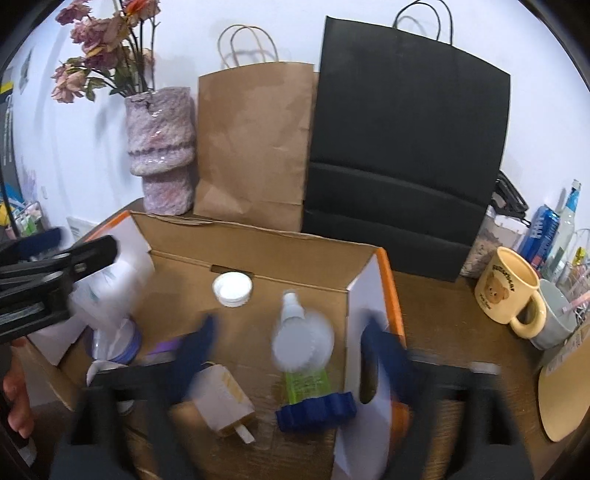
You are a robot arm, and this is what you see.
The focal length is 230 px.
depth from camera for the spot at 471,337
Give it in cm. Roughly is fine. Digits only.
20
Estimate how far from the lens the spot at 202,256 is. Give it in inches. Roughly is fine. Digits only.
11
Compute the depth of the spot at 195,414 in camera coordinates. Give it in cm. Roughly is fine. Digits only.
13
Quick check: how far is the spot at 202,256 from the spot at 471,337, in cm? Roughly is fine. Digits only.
35
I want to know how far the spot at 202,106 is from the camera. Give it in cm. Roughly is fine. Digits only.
31
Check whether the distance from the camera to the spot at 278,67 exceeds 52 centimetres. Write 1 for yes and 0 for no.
0
